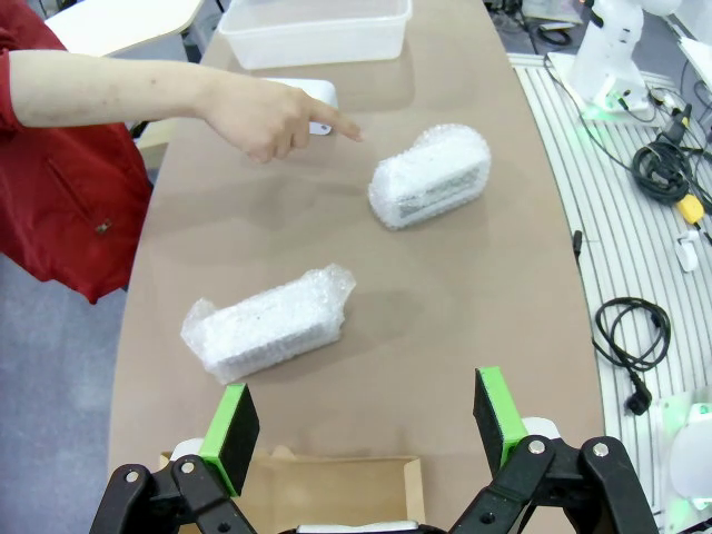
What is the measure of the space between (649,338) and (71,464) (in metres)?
1.935

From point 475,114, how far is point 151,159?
5.014ft

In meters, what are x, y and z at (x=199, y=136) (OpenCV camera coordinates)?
(-0.263, -0.226, 0.602)

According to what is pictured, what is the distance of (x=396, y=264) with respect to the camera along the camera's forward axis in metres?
0.488

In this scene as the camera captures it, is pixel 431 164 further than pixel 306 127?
Yes

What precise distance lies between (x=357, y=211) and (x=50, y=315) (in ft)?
5.880

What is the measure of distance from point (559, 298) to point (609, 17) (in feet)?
1.999

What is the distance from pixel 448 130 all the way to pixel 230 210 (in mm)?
309

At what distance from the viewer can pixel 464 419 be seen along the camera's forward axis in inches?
16.08

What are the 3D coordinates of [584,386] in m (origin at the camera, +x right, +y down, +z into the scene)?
(0.262, 0.131, 0.410)

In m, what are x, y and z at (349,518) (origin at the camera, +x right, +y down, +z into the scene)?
(-0.010, 0.257, 0.372)

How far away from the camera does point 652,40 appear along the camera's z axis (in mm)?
2056

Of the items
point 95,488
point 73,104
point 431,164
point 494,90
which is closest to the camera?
point 73,104

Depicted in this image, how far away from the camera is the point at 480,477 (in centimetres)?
38.1

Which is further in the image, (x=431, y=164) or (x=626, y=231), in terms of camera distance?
(x=626, y=231)

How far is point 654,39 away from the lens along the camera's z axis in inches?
81.27

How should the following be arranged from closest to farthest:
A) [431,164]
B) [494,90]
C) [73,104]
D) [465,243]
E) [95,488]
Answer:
[73,104]
[431,164]
[465,243]
[494,90]
[95,488]

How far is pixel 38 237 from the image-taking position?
0.488 m

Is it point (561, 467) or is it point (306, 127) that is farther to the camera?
point (306, 127)

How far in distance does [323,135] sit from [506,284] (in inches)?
13.41

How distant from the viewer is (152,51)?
2.209 metres

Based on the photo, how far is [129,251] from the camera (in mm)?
645

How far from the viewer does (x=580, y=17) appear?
89.57 inches
